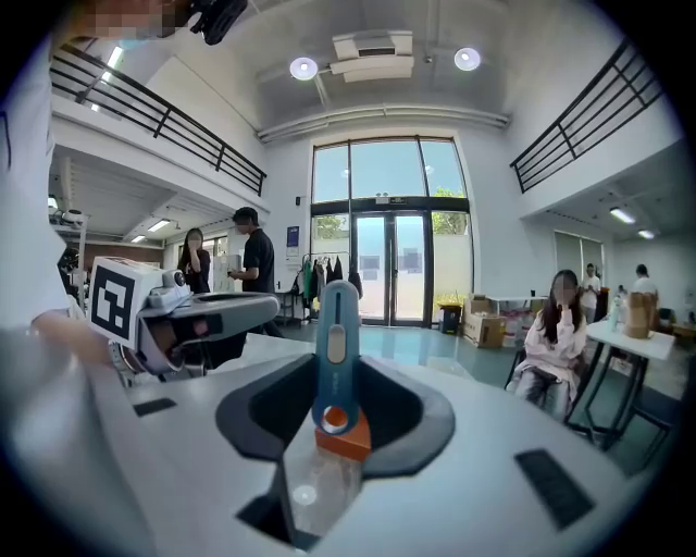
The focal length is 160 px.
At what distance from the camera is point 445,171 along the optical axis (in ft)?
9.248

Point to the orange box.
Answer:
(345, 442)

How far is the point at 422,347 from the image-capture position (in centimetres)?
226.4

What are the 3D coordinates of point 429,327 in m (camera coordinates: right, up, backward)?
(1.822, -1.004, -3.020)

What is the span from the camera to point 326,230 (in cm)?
345.1

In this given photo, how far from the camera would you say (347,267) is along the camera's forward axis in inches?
130.75

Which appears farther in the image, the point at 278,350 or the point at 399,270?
the point at 399,270

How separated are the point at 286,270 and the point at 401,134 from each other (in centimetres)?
402.7

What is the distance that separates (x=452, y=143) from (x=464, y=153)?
578 millimetres

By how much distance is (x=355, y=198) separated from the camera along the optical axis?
322.8 cm

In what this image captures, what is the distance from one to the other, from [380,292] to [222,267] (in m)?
3.627

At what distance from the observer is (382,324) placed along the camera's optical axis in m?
3.266

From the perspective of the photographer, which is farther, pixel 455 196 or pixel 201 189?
pixel 455 196

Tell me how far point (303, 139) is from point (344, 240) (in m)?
2.726

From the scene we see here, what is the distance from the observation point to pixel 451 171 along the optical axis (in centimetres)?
278.2

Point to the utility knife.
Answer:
(336, 327)

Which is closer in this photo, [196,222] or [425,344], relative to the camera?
[425,344]

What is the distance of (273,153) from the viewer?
3409 millimetres

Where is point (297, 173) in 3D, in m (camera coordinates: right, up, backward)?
(-0.939, 2.369, -3.281)
